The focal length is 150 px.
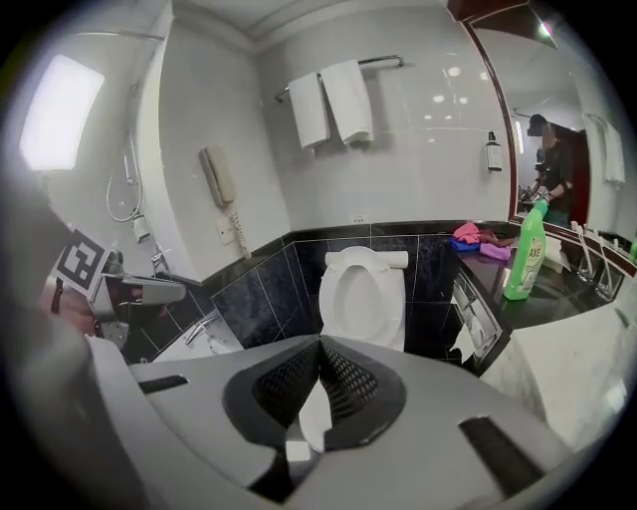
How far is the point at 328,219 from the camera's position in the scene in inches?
30.55

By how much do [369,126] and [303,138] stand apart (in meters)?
0.284

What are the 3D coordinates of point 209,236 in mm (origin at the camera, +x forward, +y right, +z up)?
(446, -382, 68)

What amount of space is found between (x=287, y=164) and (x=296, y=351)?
0.858 metres

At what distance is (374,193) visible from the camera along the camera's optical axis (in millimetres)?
639

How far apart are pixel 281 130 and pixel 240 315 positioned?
91.9cm

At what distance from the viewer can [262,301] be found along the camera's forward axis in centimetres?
67.3

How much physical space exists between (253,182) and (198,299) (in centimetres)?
56.5

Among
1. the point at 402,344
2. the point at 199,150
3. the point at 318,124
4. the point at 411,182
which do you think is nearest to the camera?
the point at 199,150

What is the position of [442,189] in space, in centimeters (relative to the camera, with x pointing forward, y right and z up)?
(51.6, 52.9, 29.0)

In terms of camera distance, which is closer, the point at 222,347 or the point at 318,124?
the point at 318,124

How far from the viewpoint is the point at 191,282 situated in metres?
0.442

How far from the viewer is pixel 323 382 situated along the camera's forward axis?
9.2 cm

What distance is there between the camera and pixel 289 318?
0.866m

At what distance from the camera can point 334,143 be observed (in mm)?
598

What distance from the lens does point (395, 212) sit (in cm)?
64.0

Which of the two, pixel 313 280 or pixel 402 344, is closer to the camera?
pixel 402 344

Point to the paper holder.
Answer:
(474, 317)
